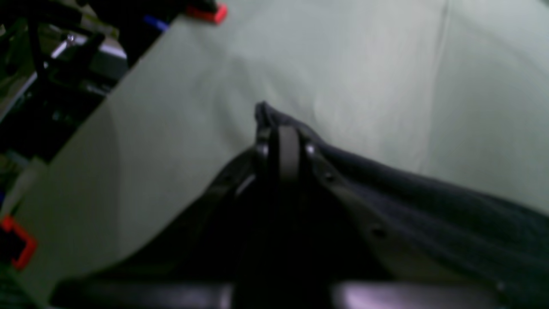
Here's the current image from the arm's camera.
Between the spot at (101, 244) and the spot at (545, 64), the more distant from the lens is the spot at (545, 64).
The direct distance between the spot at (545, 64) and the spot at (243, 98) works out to 34.6 centimetres.
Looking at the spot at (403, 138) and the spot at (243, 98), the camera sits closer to the spot at (403, 138).
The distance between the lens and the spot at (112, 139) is 25.0 centimetres.
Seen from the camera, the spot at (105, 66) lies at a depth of 82.4 centimetres.
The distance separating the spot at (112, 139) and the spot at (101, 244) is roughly 10.9 centimetres.
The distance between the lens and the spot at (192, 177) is 22.5 centimetres.
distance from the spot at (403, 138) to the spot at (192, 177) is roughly 20.8 centimetres
